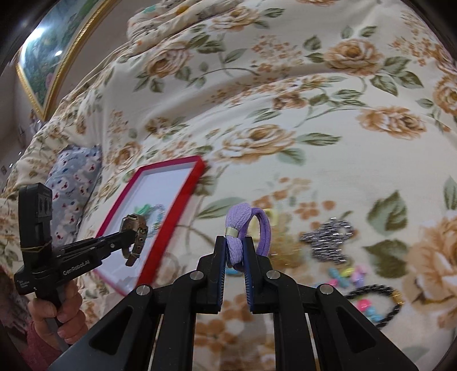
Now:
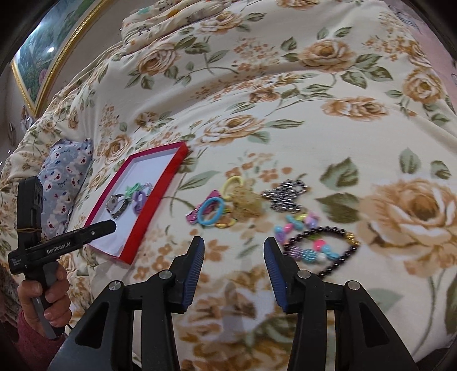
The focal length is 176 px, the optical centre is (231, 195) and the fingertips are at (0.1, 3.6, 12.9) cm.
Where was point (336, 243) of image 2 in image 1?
[381, 303]
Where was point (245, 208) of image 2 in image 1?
[279, 254]
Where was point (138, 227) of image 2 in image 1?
[151, 258]
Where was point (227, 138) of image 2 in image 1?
[251, 154]
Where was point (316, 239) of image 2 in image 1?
[360, 299]
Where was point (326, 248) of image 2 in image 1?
[370, 310]
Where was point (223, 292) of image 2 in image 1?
[254, 357]
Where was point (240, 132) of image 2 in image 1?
[266, 147]
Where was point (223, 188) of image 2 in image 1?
[251, 222]
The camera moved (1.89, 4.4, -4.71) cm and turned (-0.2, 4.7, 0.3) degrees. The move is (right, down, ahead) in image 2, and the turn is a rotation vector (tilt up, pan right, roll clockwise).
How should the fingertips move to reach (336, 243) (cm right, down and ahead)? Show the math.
In image 1: (381, 303)
Lens distortion: too large to triangulate
Depth ≈ 14.2 cm
Right of the camera ≈ 10.0 cm
Down from the camera ≈ 4.6 cm
From the fingertips = (right, down, depth) - fingertips = (10.0, 4.6, 14.2) - (0.1, 3.6, 12.9) = (9.9, 1.0, 1.3) cm
Between the fingers? no
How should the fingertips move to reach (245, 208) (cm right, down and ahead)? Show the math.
In image 1: (279, 254)
Lens distortion: too large to triangulate
Depth ≈ 20.4 cm
Right of the camera = (x - centre x) · depth / focal length = (245 - 231) · 20.4 / 176 = 1.6 cm
Down from the camera = (y - centre y) · depth / focal length = (208 - 195) · 20.4 / 176 = 1.5 cm
From the fingertips = (right, down, depth) - fingertips = (1.6, 1.5, 20.4) - (0.1, 3.6, 12.9) = (1.5, -2.1, 7.5) cm
Between the fingers? no
